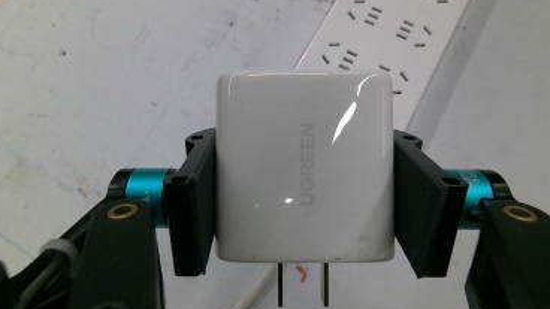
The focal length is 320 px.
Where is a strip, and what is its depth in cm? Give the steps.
Location: (395, 29)
Endpoints: (338, 0), (443, 51)
Apparent span = √((443 - 338)² + (51 - 0)²) = 117 px
Physical span ≈ 8.7 cm
Depth = focal length · physical span / apparent span = 320 · 8.7 / 117 = 23.8 cm
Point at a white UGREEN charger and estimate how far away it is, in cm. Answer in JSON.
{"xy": [304, 175], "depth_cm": 8.8}
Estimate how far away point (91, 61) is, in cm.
27.7
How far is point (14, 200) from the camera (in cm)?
24.4
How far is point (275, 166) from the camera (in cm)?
8.9
